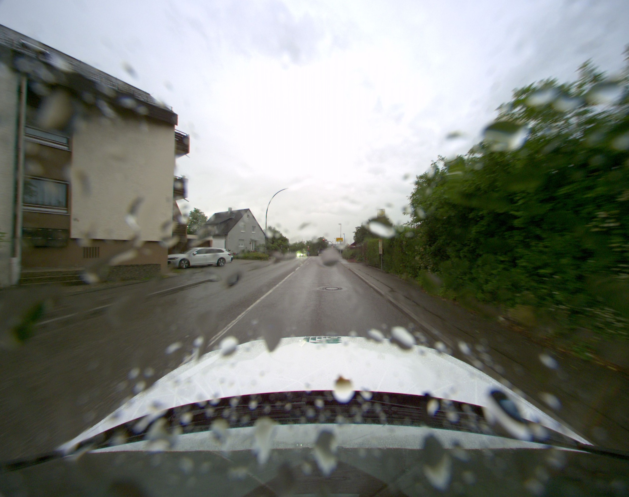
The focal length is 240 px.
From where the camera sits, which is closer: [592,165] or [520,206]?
[592,165]

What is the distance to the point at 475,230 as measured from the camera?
17.4 feet

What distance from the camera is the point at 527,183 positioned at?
4.00 metres

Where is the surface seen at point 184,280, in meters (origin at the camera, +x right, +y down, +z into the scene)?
(-6.35, 1.57, 11.10)

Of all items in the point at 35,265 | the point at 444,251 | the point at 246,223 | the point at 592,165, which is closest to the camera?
the point at 592,165

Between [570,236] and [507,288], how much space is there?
1468 millimetres

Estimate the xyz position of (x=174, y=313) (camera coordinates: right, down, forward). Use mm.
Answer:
(-3540, 1601, 5782)

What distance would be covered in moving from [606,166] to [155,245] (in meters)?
15.8

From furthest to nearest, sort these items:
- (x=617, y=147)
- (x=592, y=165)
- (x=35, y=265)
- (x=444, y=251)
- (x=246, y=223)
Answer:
(x=246, y=223), (x=35, y=265), (x=444, y=251), (x=592, y=165), (x=617, y=147)

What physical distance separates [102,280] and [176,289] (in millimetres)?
3273

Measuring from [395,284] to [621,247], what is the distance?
6424 mm

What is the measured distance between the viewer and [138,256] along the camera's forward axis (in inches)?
474

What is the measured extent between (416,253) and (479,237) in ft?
12.6

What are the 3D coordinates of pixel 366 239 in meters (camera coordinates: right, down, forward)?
(4.05, -0.63, 19.89)

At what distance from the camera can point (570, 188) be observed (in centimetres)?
322

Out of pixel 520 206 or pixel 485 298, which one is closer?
pixel 520 206

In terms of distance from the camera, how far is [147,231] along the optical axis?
12275 mm

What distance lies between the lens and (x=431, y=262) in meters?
7.81

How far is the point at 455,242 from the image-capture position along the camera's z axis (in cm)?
593

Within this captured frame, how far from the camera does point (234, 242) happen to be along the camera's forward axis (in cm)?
4038

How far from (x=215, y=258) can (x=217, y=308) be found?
12896 mm

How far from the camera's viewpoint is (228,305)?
6510 millimetres

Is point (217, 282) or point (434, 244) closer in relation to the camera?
point (434, 244)
